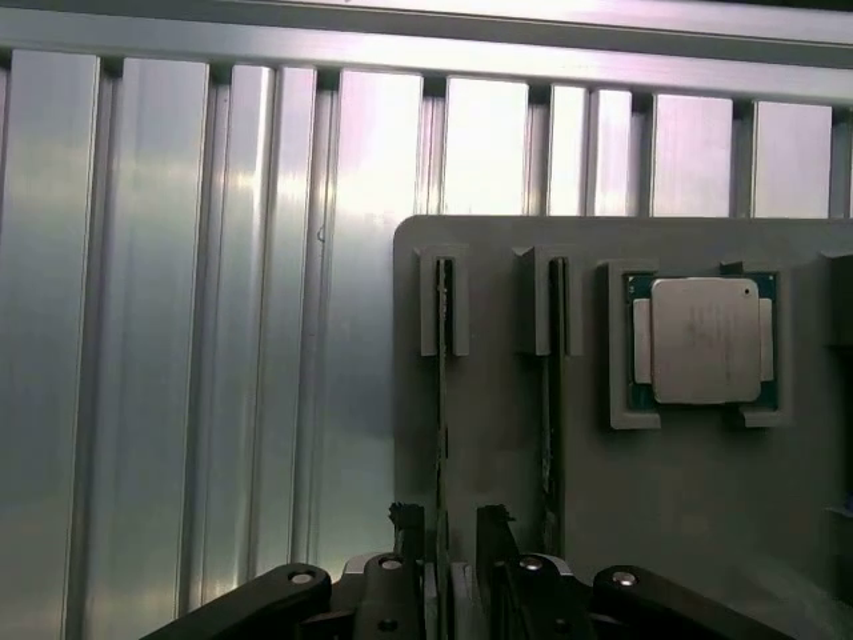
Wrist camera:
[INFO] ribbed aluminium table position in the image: (160, 332)
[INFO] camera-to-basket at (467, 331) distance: not found
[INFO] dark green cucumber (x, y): not in this picture
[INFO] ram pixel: (441, 400)
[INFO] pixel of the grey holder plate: (499, 427)
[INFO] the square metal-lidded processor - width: 4 centimeters
